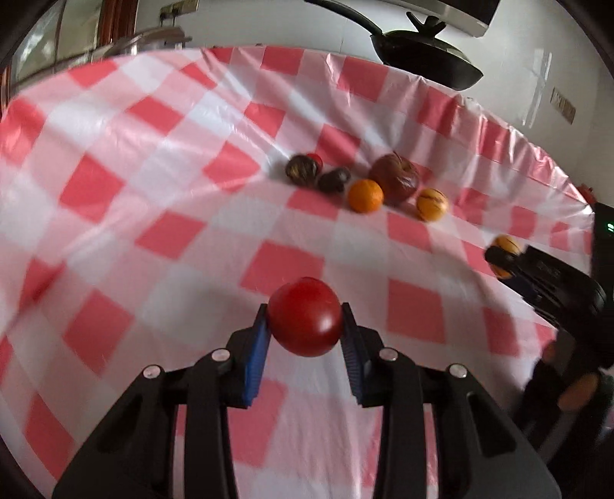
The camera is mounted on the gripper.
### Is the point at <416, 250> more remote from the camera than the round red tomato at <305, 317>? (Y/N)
Y

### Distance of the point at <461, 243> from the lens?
26.2 cm

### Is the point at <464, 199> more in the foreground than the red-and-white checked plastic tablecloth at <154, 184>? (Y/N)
N

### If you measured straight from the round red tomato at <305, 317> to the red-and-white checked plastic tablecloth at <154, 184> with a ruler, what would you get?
20.1 cm

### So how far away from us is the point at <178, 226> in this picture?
20.0 cm

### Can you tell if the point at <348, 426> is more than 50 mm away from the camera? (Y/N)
Y

